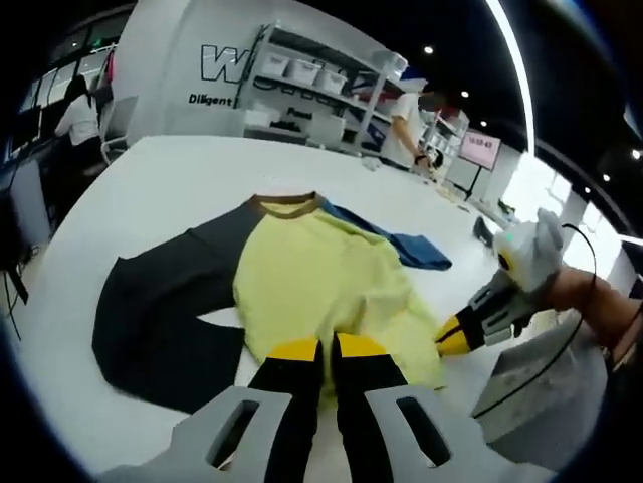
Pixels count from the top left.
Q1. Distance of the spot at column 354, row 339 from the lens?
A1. 96 mm.

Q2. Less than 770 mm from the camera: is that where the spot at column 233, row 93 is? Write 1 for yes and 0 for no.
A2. 0

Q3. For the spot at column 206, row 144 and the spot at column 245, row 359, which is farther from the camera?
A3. The spot at column 206, row 144.

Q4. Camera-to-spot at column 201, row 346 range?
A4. 142 mm.

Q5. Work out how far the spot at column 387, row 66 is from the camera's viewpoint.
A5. 2071 mm.

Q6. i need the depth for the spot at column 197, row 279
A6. 194 mm.

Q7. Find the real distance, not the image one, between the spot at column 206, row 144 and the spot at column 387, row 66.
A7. 2743 mm.

